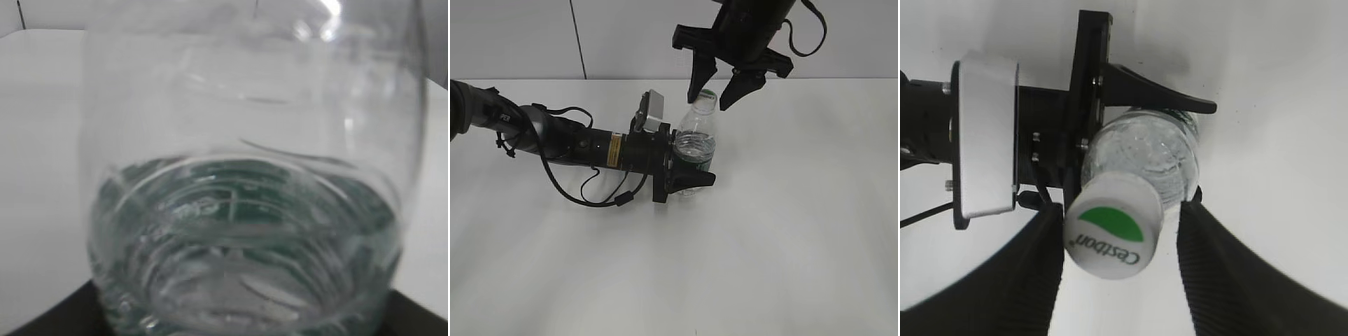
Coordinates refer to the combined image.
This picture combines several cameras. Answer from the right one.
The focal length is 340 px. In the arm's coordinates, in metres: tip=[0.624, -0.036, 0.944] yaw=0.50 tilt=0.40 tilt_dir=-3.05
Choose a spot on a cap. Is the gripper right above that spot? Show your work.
Cap: at (1112, 235)
Going straight down, the gripper lands at: (1122, 227)
Gap right in the image ≈ 0.004 m
Gap up in the image ≈ 0.008 m (measured parallel to the ground, though from here the point appears below the landing spot)
Image right, in the arm's axes = (cos(yaw), sin(yaw)) = (cos(0.50), sin(0.50)) = (0.878, 0.479)
Image up, in the arm's axes = (-sin(yaw), cos(yaw)) = (-0.479, 0.878)
Move = gap right · image right + gap up · image up = 0.004 · (0.878, 0.479) + 0.008 · (-0.479, 0.878) = (0.000, 0.009) m
Goal = tip + move = (0.624, -0.036) + (0.000, 0.009) = (0.624, -0.027) m
Distance to move = √(0.000² + 0.009²) = 0.009 m
Lined up (within 0.02 m)? 0.009 < 0.02, so yes
